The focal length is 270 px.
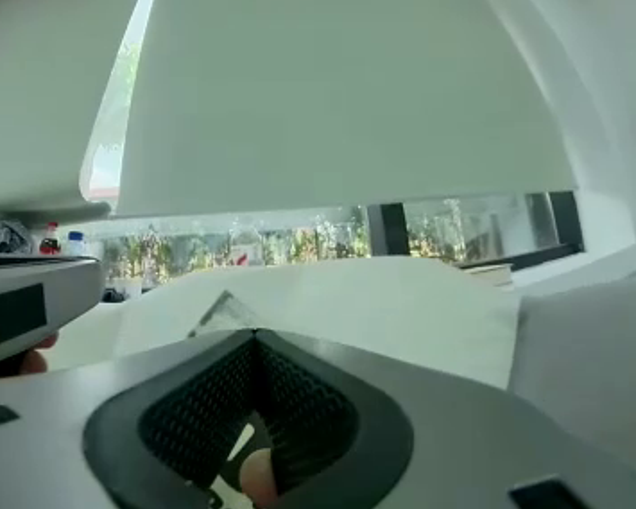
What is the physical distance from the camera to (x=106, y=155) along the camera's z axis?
0.605 metres

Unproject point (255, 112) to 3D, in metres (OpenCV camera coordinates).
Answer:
(-0.169, -0.407, 0.691)

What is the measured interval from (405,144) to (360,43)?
405 millimetres

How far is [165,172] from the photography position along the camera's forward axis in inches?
25.05

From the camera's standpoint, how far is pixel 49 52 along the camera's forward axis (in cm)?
54.7

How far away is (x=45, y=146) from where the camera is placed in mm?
539

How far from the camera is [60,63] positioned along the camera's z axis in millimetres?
557

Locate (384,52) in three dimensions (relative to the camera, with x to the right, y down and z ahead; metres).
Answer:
(0.265, -0.676, 0.790)

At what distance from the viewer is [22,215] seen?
0.540m

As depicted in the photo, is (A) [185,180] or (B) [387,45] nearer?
(A) [185,180]

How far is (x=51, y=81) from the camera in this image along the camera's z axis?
0.550 meters

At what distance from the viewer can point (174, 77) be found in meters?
0.649

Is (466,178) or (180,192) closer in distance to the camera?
(180,192)

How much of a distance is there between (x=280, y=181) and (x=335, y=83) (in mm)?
376

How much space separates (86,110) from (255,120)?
1.872ft

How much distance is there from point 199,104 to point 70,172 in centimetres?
43.3

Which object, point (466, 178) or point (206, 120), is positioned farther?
point (466, 178)

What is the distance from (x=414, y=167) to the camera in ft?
2.508

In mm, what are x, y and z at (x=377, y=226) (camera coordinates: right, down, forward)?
(177, -80, 821)

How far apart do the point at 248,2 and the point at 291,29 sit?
22.9 cm

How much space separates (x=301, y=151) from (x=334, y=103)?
195 millimetres
